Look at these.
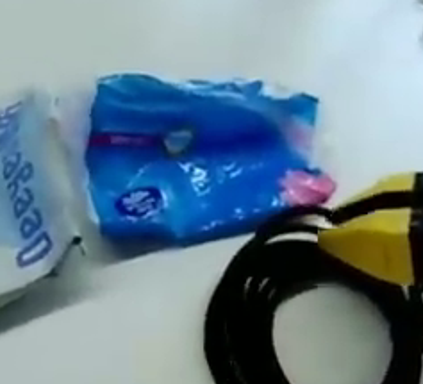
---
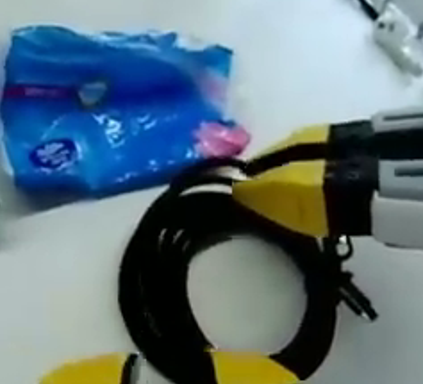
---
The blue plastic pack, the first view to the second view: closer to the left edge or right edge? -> Left edge.
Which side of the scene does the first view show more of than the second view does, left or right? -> Left.
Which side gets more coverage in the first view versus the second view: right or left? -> Left.
